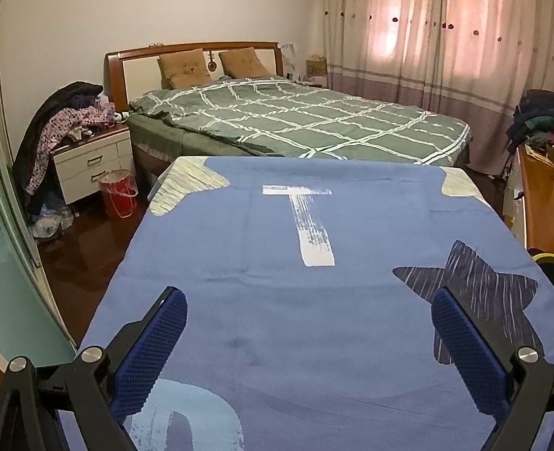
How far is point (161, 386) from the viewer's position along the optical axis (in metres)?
0.228

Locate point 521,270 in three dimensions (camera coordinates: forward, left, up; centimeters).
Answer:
(33.9, -36.1, -7.4)

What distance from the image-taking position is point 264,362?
0.842 feet

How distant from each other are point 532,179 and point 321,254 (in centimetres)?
145.4

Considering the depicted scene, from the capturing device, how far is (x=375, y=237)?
16.48 inches

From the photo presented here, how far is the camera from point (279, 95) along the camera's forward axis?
2.399m

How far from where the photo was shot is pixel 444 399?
0.209 meters

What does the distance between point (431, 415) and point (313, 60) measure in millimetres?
3928

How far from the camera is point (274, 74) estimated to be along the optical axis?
10.032ft

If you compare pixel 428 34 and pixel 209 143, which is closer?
pixel 209 143

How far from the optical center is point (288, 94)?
2471mm

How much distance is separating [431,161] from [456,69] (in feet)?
7.005

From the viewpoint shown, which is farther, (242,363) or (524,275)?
(524,275)

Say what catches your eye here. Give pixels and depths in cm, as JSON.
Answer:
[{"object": "blue cloth", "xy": [347, 327], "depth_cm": 29.0}]

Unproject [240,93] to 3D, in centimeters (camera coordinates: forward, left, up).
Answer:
(227.2, 31.0, 105.3)

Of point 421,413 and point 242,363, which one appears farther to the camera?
point 242,363

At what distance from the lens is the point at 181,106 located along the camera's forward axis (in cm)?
191.3

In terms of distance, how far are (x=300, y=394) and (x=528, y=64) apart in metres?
3.343
